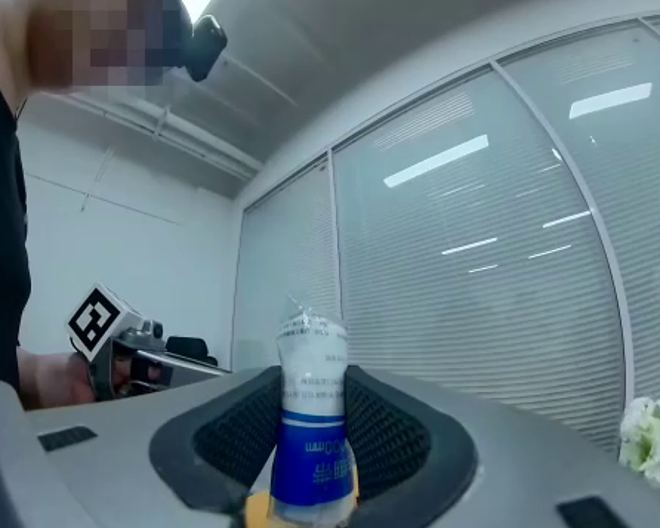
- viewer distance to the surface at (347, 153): 1.31 m
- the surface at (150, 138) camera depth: 1.59 m
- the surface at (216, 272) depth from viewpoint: 1.90 m
